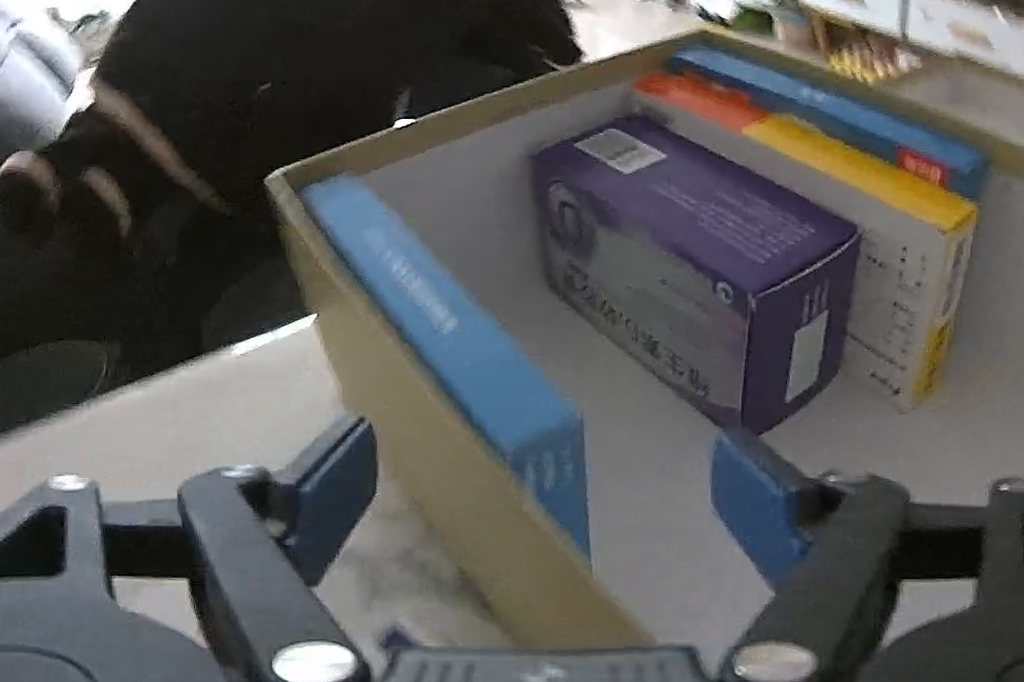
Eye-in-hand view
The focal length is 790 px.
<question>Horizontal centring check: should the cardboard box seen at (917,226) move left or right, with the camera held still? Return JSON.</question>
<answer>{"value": "left"}</answer>
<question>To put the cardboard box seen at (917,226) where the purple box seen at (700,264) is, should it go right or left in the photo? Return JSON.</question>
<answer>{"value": "left"}</answer>
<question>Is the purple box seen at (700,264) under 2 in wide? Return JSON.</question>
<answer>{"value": false}</answer>
